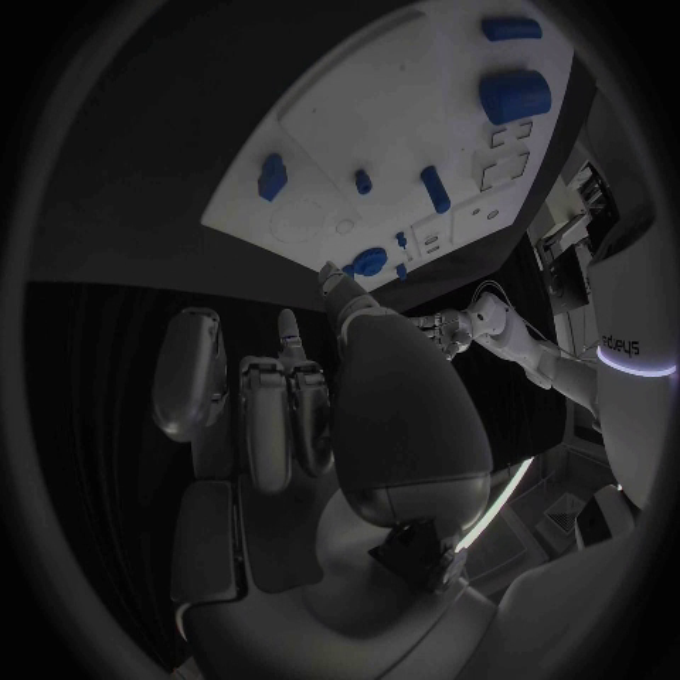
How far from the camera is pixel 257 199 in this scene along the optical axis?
153mm

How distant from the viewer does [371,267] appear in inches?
12.26

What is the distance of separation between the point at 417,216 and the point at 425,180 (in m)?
0.096

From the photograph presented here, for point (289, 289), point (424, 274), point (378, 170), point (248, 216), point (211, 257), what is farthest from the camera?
point (424, 274)

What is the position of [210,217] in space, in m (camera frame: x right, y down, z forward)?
(-0.123, -0.096, 0.149)

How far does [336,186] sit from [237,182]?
8.8cm

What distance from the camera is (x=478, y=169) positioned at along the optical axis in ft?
0.475

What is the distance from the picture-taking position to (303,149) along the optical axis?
0.367ft

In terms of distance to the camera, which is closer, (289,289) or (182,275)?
(182,275)

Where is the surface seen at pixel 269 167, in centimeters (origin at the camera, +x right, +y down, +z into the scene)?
(-4.9, -10.2, 11.5)

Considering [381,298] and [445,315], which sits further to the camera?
[381,298]

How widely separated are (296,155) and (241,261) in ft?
0.497

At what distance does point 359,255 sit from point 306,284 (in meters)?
0.113

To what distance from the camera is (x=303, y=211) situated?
0.188 metres

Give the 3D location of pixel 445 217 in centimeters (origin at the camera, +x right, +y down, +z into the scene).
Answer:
(16.9, -14.8, 24.0)

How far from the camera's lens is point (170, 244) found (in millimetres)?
156

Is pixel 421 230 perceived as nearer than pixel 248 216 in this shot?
No

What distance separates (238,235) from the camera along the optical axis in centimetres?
18.7

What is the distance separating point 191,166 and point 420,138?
0.187m

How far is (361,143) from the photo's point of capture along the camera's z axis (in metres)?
0.116

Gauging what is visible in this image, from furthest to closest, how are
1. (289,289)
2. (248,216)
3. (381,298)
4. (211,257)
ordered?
(381,298) → (289,289) → (211,257) → (248,216)

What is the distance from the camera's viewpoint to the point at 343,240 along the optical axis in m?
0.255

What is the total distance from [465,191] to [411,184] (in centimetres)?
11.2
